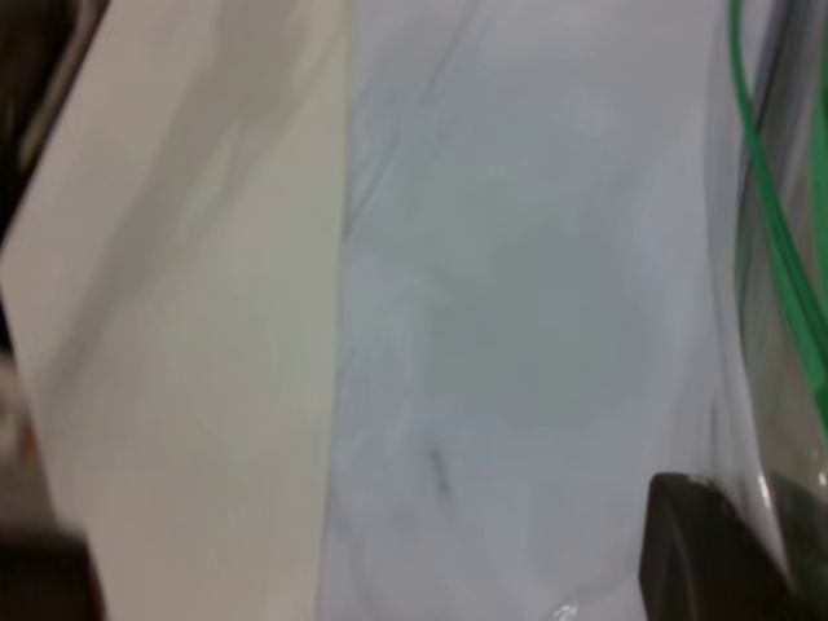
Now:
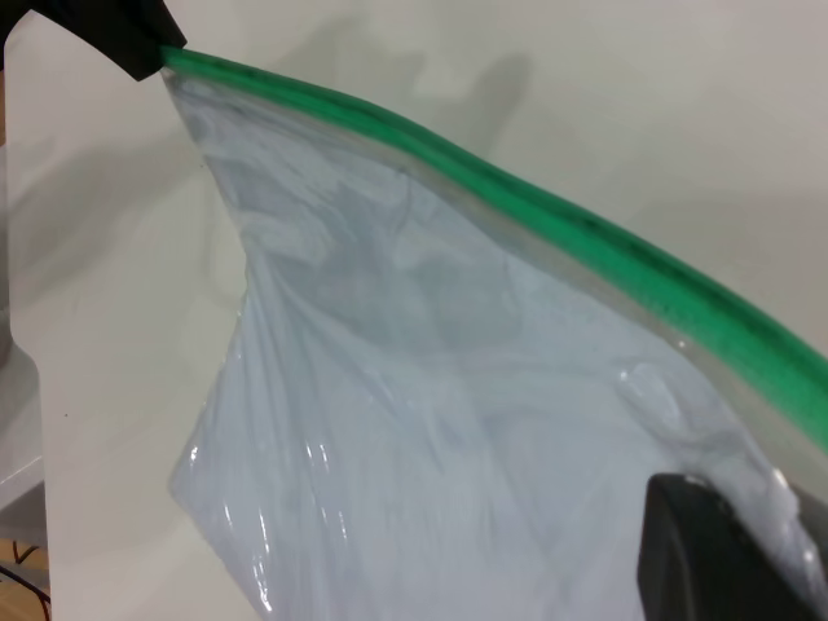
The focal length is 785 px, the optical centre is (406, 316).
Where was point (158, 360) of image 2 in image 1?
[232, 429]
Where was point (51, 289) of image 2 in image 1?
[119, 416]
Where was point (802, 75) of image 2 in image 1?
out of view
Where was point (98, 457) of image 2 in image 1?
[202, 570]
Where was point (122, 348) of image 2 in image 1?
[195, 437]
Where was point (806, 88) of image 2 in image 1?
out of view
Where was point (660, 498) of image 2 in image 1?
on the gripper
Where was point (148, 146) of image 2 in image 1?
[168, 227]
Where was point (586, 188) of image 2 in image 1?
out of view
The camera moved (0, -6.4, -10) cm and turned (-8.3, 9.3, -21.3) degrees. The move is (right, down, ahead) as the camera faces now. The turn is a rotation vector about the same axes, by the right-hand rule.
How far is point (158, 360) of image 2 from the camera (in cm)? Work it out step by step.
Same point in image 1: (232, 429)
Lens distortion: small
With the camera's turn undone = (232, 429) rotated by (8.3, -9.3, 21.3) degrees = (86, 221)
Parallax in y = 221 - 360 = -139 px
Pixels from centre = 221 - 316 = -95 px
Depth = (focal length * move down - pixels from centre * move ahead) / parallax = (785 * (-6.4) - (-95) * (-10)) / (-139) = (-5024 - 950) / (-139) = -5974 / (-139) = 43.0 cm
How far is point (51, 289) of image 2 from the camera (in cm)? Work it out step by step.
Same point in image 1: (119, 416)
Lens distortion: small
With the camera's turn undone = (119, 416) rotated by (8.3, -9.3, 21.3) degrees = (-31, 163)
Parallax in y = 163 - 289 = -126 px
Pixels from centre = 163 - 316 = -153 px
Depth = (focal length * move down - pixels from centre * move ahead) / parallax = (785 * (-6.4) - (-153) * (-10)) / (-126) = (-5024 - 1530) / (-126) = -6554 / (-126) = 52.0 cm
